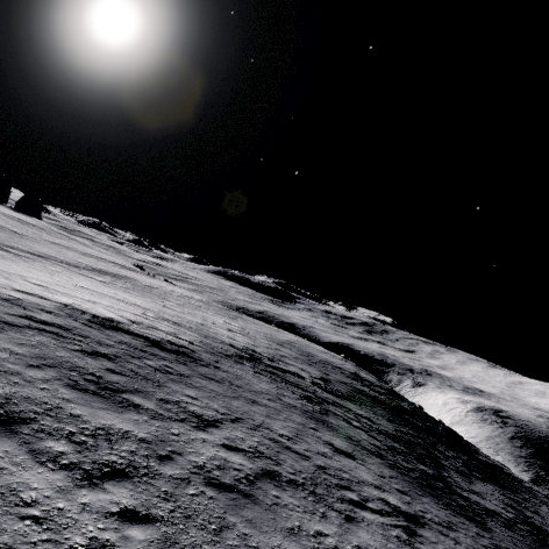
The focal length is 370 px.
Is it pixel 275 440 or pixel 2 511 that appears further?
pixel 275 440

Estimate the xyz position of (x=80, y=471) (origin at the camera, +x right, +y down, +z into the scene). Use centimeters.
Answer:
(-324, 328, 636)

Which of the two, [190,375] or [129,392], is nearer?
[129,392]

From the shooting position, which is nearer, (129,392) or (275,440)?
(129,392)

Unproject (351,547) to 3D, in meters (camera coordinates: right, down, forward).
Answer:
(1.61, 5.71, 8.24)

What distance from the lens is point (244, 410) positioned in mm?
13193

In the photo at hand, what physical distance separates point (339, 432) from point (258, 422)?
17.2 feet

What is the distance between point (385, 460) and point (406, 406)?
17.2 meters

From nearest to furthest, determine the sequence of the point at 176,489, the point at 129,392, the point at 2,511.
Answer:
1. the point at 2,511
2. the point at 176,489
3. the point at 129,392

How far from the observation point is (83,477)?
625cm

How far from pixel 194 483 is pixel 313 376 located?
1827 centimetres

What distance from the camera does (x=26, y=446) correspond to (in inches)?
250

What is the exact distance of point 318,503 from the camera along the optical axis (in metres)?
9.38

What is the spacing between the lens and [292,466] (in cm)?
1059

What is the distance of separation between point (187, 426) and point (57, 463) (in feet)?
12.9

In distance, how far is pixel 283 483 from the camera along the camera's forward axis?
9393 millimetres

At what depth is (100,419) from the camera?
8225 millimetres

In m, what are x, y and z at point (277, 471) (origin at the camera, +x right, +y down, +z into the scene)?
(0.06, 5.00, 9.82)

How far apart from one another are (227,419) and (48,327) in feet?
21.9

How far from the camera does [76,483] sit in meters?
6.05

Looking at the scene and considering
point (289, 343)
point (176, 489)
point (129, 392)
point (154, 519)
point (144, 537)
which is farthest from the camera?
point (289, 343)

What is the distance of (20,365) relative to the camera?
888 cm

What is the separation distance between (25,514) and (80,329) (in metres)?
9.34
